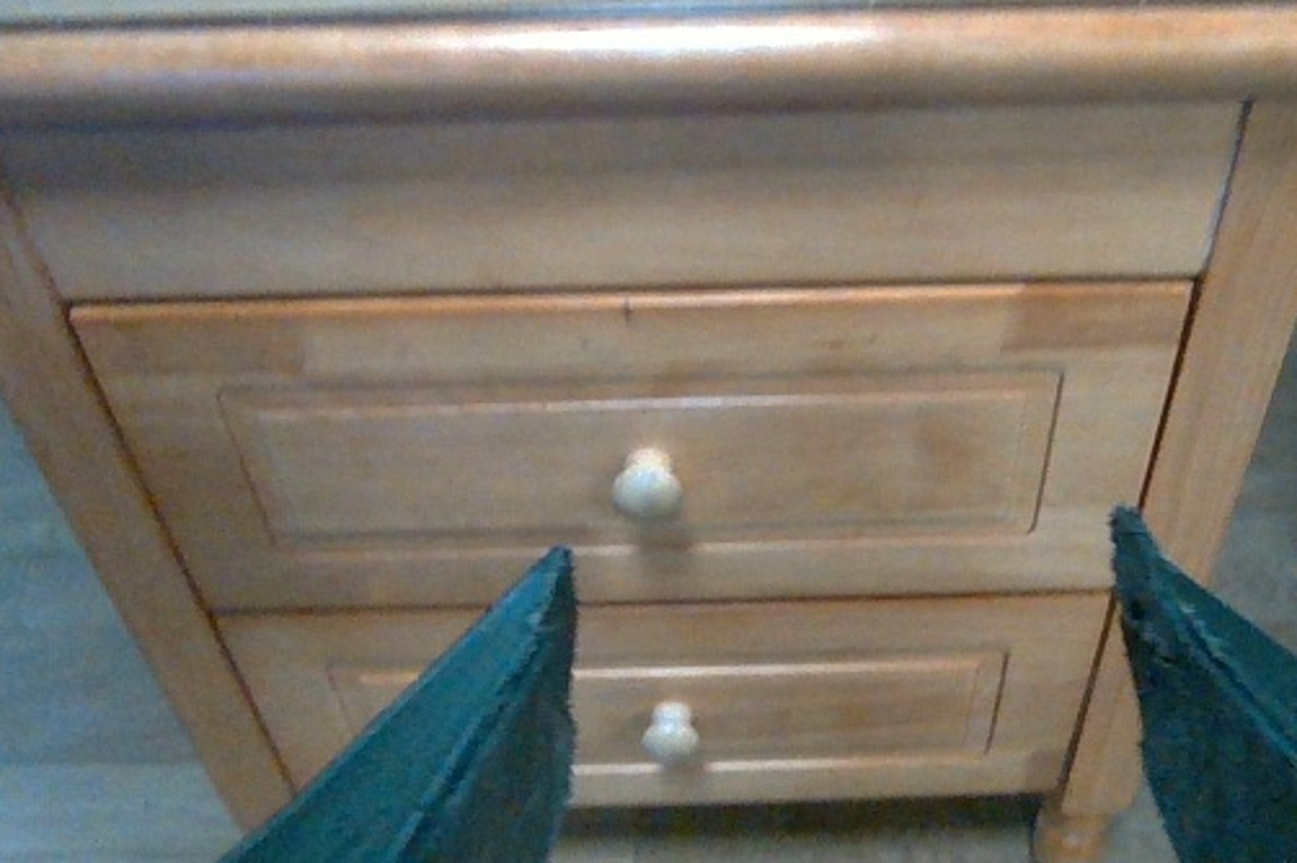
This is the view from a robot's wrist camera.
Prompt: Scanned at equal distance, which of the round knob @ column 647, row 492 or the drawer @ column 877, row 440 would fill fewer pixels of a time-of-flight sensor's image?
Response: the round knob

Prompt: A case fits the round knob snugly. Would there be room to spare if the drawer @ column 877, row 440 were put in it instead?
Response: no

